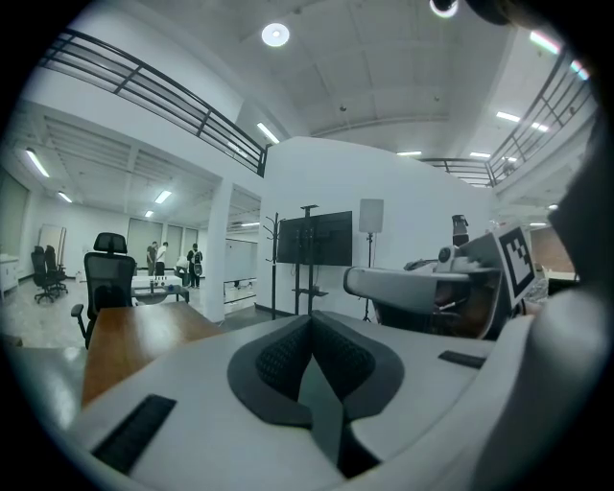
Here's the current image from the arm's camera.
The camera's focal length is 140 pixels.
Point (x=265, y=142) — depth? I need it in centimeters. Answer in JSON.
Answer: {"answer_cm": 453}
What's the distance to point (x=245, y=147) from the camera position? I need it in centimeters. Answer in JSON.
Answer: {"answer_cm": 272}
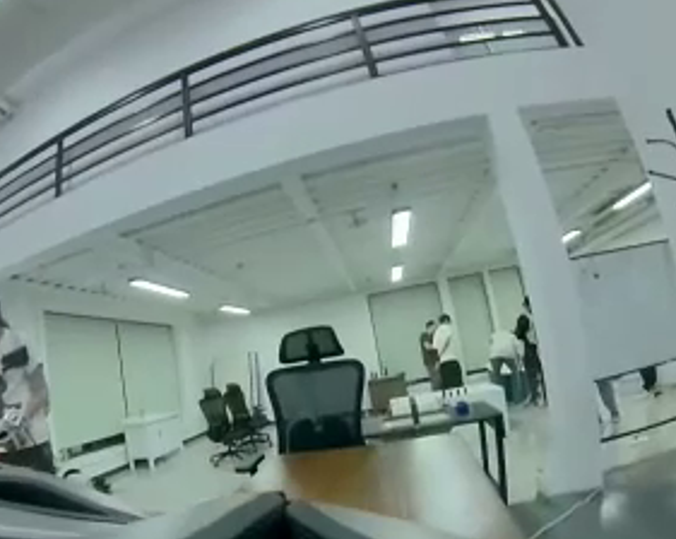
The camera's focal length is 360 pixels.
Point (x=3, y=239) — depth? I need it in centimeters. Answer in JSON.
Answer: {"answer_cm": 267}
What's the distance to point (x=299, y=44) from the camera position? I need it in centimeters. Answer in JSON.
Answer: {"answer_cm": 265}
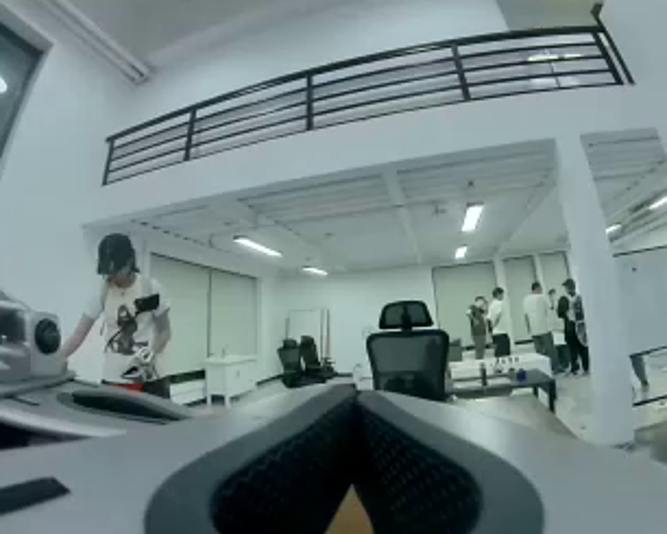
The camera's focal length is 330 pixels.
Point (x=129, y=195) — depth? I need it in centimeters. Answer in JSON.
Answer: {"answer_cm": 336}
What's the distance to point (x=467, y=123) from the camera position? I need it in centimeters. Answer in JSON.
Answer: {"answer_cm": 227}
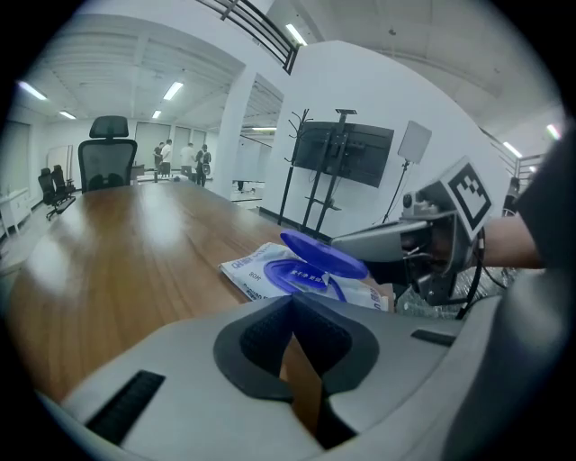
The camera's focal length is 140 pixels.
Point (x=259, y=214) — depth? I need it in centimeters. Answer in JSON.
Answer: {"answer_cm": 250}
What's the distance to point (x=235, y=117) from the camera position? I need it in centimeters. Answer in JSON.
Answer: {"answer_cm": 146}
